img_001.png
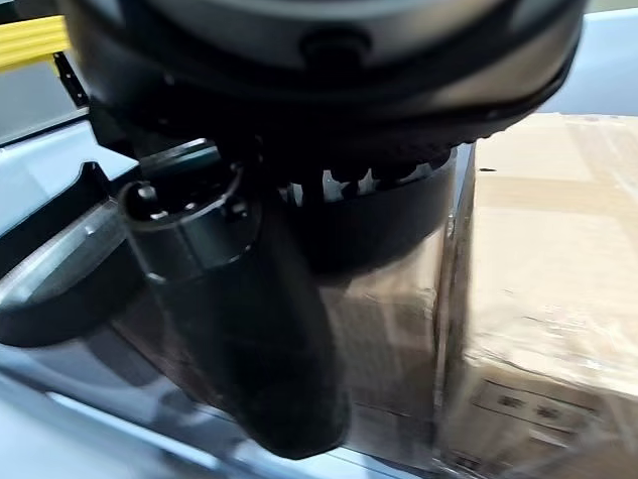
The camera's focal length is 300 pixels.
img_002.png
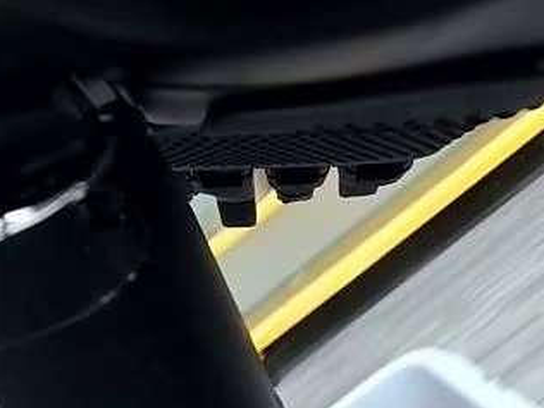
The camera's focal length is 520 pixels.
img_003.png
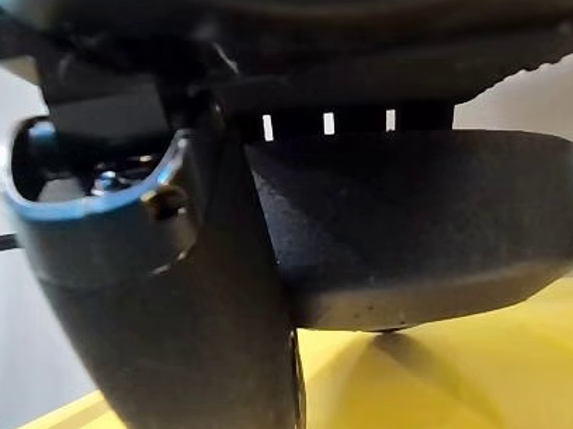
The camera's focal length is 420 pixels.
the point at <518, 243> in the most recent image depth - 8.5 cm
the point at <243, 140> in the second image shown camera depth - 7.1 cm
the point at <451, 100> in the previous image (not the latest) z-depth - 6.4 cm
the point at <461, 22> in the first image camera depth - 4.2 cm
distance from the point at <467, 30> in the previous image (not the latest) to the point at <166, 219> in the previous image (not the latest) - 3.7 cm
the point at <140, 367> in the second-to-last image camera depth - 6.1 cm
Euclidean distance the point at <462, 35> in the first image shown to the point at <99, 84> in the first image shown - 5.7 cm
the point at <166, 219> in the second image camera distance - 6.2 cm
